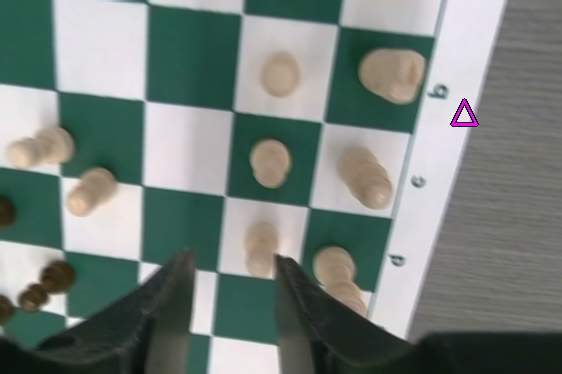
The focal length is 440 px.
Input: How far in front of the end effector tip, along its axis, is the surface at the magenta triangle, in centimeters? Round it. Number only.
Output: 6
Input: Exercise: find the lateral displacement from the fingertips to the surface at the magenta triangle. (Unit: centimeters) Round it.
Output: 9 to the right
